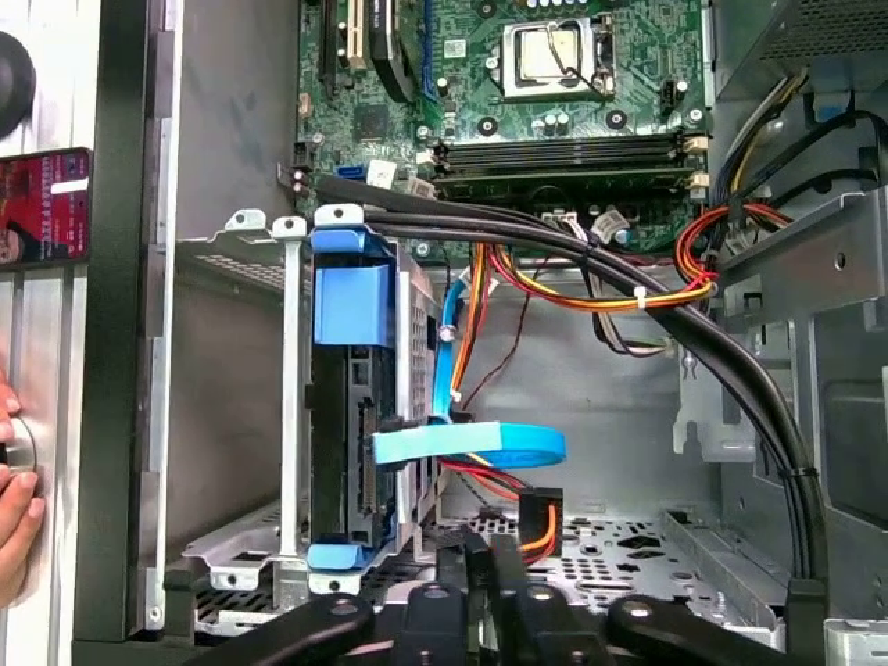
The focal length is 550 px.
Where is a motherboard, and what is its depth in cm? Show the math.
Position in the image: (541, 107)
Endpoints: (299, 126), (706, 126)
Size in pixels = 706 - 299 = 407 px
Real size ≈ 24.3 cm
Distance from the camera = focal length · real size / size in pixels = 550 · 24.3 / 407 = 32.8 cm
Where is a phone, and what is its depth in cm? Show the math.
Position in the image: (45, 186)
Endpoints: (45, 153), (45, 265)
Size in pixels = 265 - 153 = 112 px
Real size ≈ 7.7 cm
Distance from the camera = focal length · real size / size in pixels = 550 · 7.7 / 112 = 37.8 cm
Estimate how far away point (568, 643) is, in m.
0.089
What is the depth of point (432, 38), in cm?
33.5
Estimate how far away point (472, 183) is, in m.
0.294
